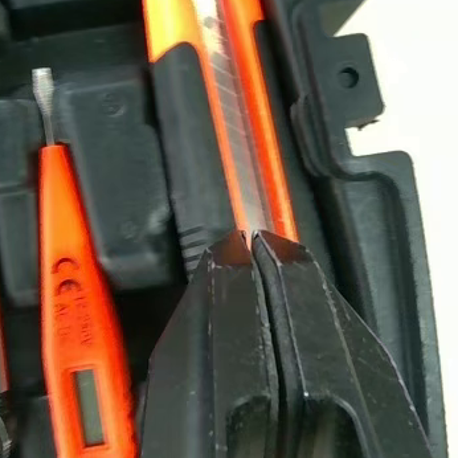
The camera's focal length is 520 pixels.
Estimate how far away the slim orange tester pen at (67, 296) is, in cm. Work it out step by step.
Real size ~ 1.5 cm
Endpoints: (41, 300), (109, 290)
Size in the image = sqrt((109 - 41)**2 + (300 - 290)**2) = 69 px
Distance = focal length * real size / size in the image = 520 * 1.5 / 69 = 11.3 cm
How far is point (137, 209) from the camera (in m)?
0.116
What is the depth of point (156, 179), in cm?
11.7
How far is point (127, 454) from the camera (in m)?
0.113
